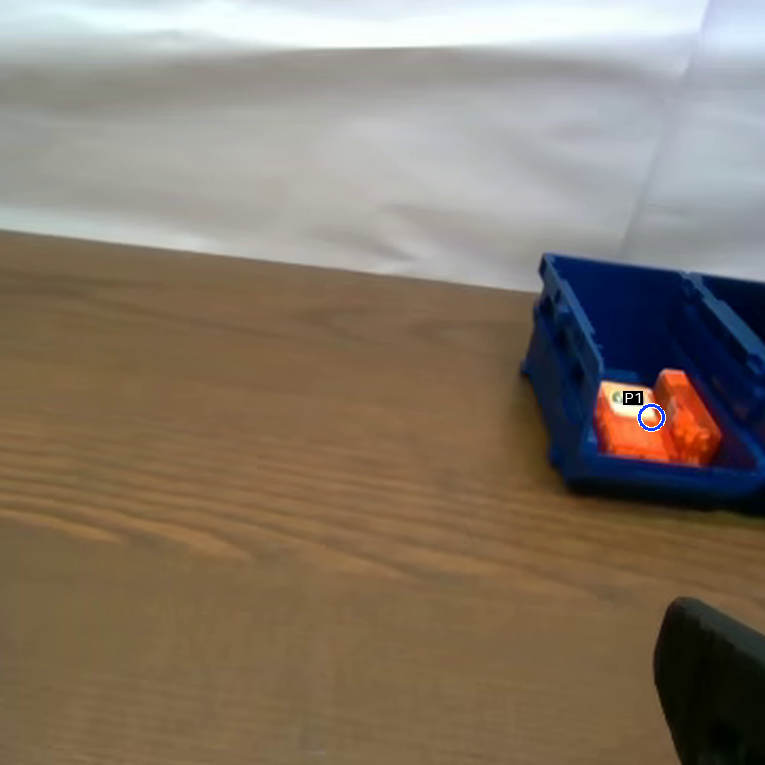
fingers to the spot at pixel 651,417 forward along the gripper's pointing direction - 0.28 m
